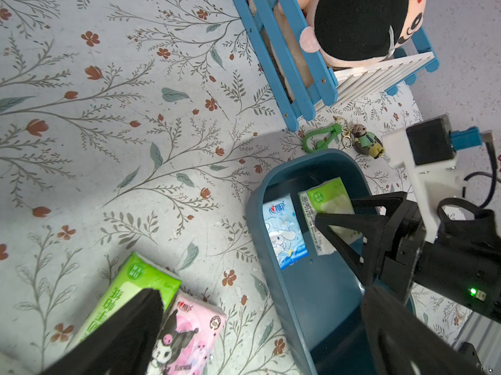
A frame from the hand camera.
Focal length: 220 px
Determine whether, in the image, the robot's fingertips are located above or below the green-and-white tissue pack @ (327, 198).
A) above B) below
B
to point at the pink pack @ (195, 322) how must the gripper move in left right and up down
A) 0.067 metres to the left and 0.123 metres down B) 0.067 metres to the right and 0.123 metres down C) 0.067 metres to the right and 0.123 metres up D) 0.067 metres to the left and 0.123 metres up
A
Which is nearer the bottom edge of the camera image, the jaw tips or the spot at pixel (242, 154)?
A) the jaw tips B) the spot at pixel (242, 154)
A
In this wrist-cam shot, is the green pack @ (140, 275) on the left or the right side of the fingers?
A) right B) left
B
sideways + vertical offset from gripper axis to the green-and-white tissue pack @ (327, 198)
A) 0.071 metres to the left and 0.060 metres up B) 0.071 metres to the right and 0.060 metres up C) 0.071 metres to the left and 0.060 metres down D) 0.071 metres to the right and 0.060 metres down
D
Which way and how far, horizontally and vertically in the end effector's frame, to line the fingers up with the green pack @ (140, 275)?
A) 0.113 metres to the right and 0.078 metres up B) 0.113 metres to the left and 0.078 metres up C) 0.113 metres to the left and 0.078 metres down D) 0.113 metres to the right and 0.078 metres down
C
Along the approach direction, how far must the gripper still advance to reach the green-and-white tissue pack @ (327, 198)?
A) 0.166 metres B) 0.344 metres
A
